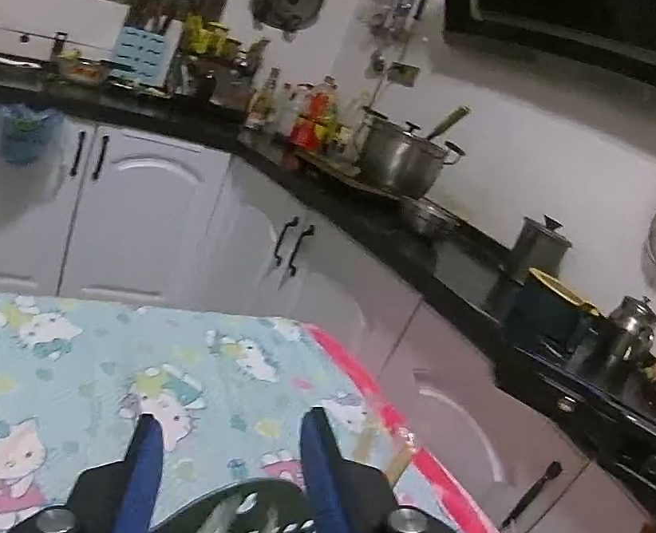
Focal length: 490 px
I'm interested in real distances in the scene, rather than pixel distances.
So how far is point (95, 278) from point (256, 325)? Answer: ~85 cm.
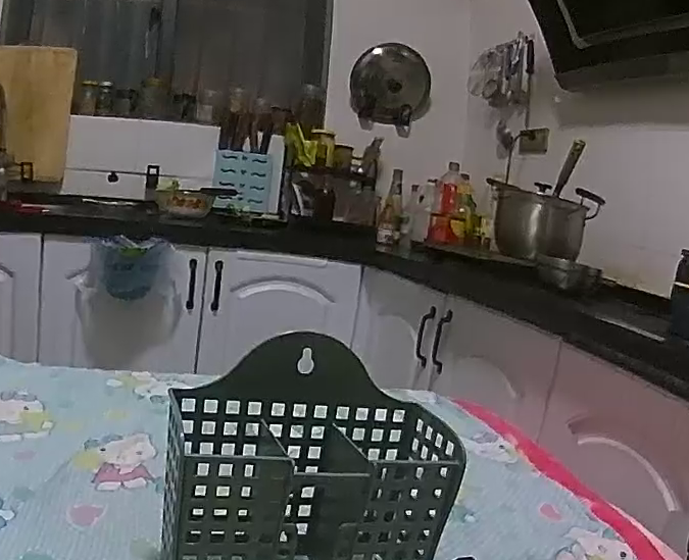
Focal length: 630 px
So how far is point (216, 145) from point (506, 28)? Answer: ~112 cm.
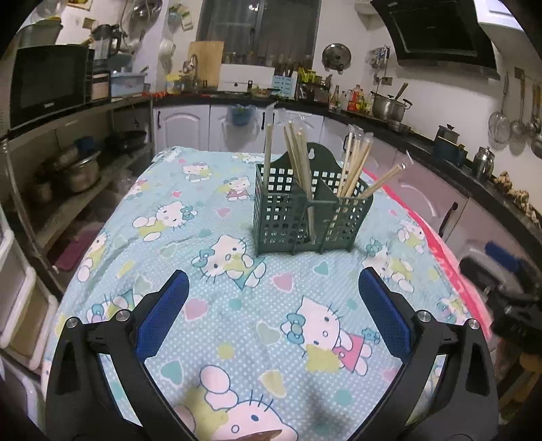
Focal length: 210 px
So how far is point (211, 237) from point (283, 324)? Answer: ~19 cm.
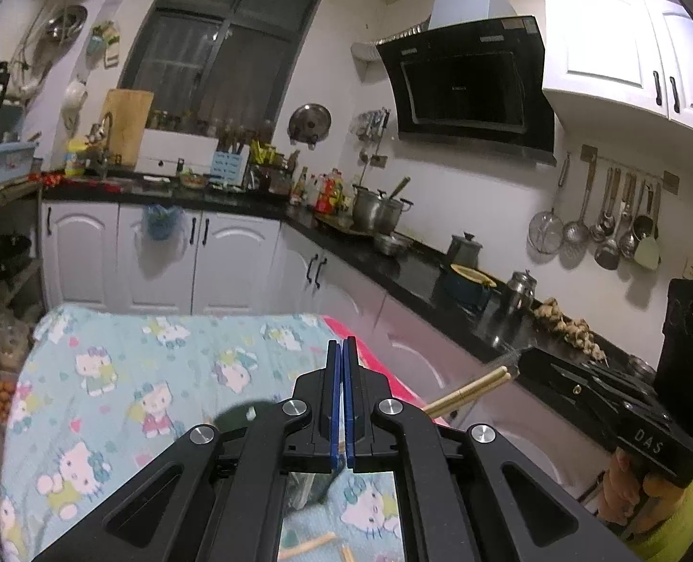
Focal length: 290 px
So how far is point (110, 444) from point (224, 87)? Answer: ~202 cm.
